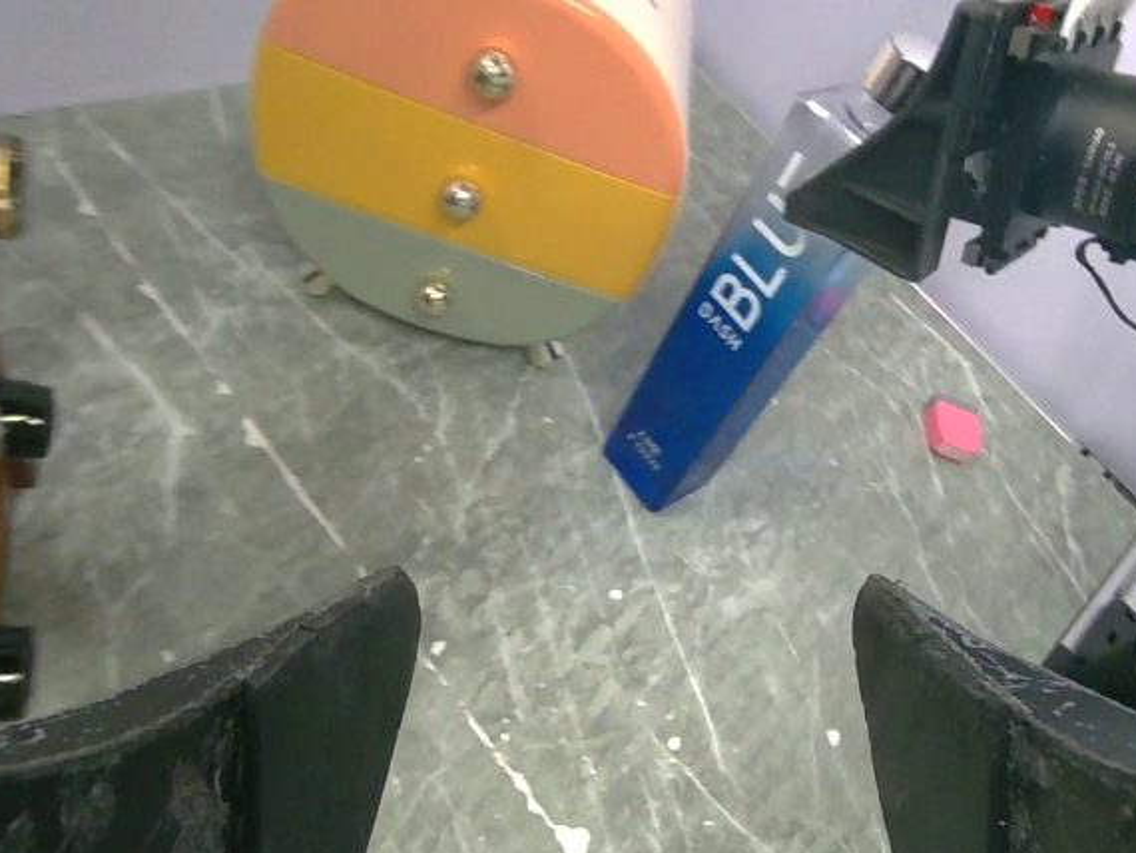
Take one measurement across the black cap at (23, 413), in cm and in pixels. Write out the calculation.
Actual size: about 2.7 cm
Edges: (23, 381), (23, 459)
Size in the image = 459 - 381 = 78 px
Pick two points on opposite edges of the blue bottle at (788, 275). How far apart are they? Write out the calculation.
Actual size: about 7.1 cm
Edges: (719, 237), (841, 305)
Size in the image = sqrt((841 - 719)^2 + (305 - 237)^2) = 140 px
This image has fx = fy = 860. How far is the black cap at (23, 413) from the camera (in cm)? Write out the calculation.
Depth = focal length * actual size / size in the image = 860 * 2.7 / 78 = 29.8 cm
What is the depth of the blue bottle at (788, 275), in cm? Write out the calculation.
Depth = focal length * actual size / size in the image = 860 * 7.1 / 140 = 43.6 cm
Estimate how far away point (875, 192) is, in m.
0.349
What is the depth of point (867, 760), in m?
0.529
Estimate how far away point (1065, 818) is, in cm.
6.9
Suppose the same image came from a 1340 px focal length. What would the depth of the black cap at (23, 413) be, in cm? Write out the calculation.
Depth = focal length * actual size / size in the image = 1340 * 2.7 / 78 = 46.4 cm
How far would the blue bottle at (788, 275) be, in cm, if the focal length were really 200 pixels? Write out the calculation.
Depth = focal length * actual size / size in the image = 200 * 7.1 / 140 = 10.1 cm
